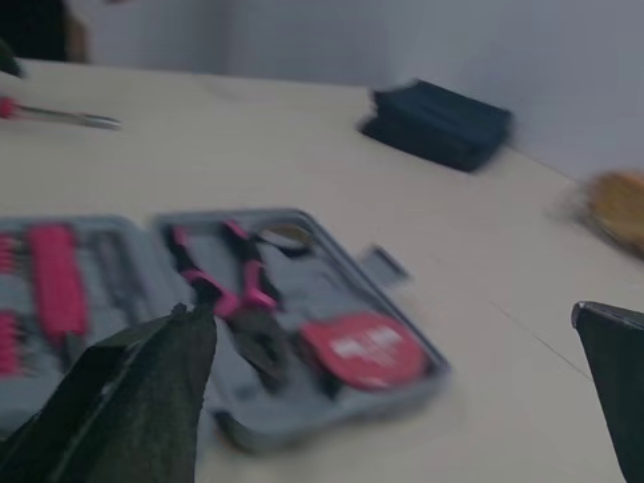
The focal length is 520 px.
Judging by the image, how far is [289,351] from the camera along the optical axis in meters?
0.276

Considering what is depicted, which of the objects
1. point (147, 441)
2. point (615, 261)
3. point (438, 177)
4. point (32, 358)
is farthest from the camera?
point (438, 177)

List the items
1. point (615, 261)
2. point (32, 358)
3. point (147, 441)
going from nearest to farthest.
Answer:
point (147, 441) → point (32, 358) → point (615, 261)

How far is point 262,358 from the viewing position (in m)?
0.264

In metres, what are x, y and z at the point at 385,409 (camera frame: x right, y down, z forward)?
(0.031, 0.083, 0.257)

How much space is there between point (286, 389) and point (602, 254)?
419mm

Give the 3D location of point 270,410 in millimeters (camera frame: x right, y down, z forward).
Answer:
(-24, 78, 241)

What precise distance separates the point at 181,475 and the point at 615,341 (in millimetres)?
72

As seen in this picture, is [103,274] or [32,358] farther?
[103,274]

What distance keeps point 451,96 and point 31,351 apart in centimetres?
72.7

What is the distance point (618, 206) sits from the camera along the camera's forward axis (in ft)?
1.787

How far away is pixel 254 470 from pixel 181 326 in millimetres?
163

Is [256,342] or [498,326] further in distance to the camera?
[498,326]

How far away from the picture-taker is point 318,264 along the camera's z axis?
368 mm

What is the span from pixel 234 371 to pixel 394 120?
517 mm

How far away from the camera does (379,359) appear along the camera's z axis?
0.267 metres

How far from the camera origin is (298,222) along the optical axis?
15.91 inches

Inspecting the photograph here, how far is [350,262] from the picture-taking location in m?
0.359

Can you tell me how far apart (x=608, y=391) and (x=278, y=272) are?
0.276 m

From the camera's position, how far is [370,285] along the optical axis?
339mm

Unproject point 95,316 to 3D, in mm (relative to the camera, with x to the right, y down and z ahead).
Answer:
(-114, 38, 271)

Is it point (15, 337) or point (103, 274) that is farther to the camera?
point (103, 274)

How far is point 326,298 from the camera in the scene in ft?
1.086
